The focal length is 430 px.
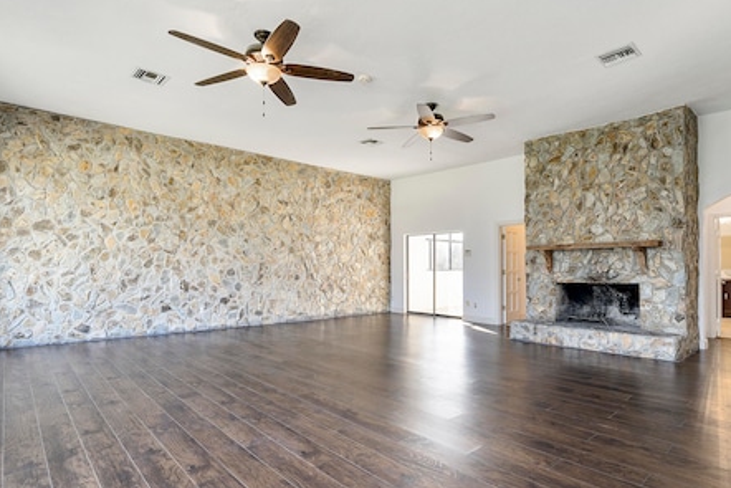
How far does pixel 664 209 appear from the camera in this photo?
17.4 ft

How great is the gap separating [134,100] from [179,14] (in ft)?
7.56

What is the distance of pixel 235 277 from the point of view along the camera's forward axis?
24.8ft

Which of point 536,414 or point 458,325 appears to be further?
point 458,325

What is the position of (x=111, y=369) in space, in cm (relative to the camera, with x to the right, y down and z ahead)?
(-263, 132, 455)

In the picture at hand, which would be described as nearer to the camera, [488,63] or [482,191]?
[488,63]

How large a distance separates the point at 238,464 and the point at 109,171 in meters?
5.39

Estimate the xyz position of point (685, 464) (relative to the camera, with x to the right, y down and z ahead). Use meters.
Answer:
(1.82, 1.25, 2.33)

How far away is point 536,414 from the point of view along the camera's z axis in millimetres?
3168

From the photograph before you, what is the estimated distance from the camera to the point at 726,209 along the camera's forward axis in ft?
19.7

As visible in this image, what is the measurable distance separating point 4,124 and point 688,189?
28.3 feet

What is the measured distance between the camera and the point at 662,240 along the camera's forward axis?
530 centimetres

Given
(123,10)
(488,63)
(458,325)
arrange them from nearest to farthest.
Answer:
(123,10)
(488,63)
(458,325)

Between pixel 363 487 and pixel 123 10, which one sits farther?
pixel 123 10

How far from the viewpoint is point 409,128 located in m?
5.86

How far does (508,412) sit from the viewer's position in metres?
3.21

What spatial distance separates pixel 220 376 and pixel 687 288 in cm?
564

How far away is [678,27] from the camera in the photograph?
3.48m

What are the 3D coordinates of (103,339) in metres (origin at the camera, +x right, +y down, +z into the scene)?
(-3.67, 1.36, 6.17)

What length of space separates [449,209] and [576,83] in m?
4.38

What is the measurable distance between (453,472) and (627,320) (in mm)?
5026

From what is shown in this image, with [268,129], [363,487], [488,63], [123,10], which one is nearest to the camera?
[363,487]

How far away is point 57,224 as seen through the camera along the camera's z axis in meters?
5.94
